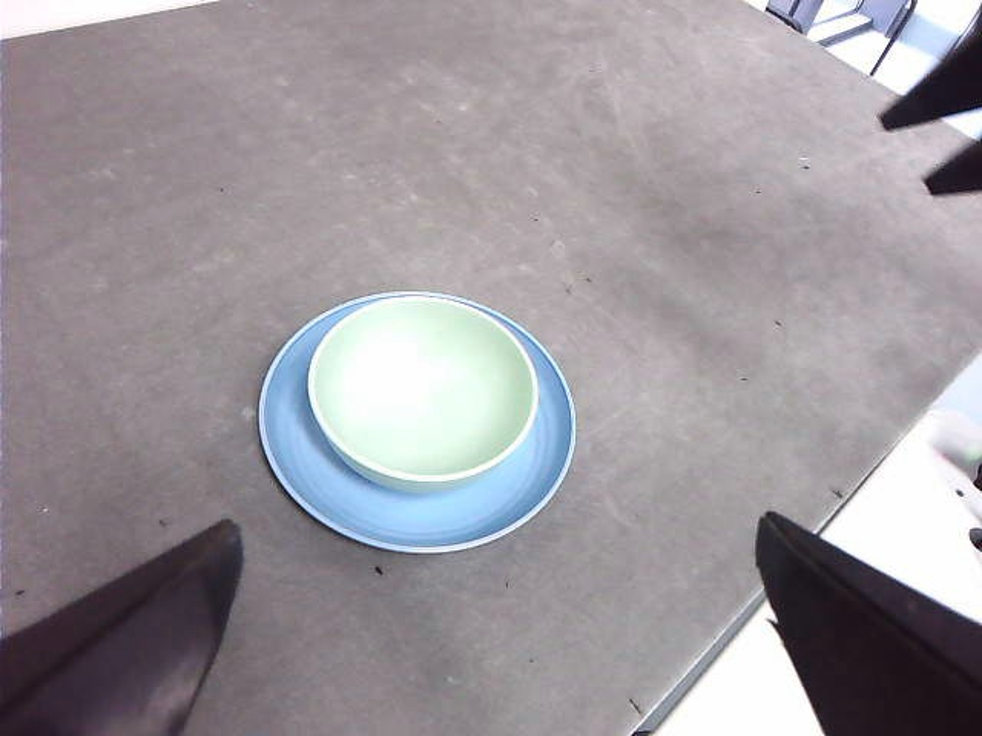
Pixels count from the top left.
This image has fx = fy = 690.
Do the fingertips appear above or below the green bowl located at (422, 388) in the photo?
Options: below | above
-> below
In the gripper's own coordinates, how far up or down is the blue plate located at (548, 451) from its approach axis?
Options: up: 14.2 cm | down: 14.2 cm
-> down: 14.2 cm
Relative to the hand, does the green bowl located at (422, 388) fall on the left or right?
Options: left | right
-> left
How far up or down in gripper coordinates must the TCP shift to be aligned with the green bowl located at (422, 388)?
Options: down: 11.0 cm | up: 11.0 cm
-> down: 11.0 cm
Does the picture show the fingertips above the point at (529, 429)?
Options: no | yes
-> no
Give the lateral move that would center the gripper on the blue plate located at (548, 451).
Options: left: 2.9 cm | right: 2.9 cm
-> right: 2.9 cm
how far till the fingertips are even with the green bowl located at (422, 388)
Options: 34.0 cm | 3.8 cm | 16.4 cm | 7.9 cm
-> 34.0 cm
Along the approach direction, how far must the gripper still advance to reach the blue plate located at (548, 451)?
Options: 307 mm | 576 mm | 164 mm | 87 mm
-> 307 mm
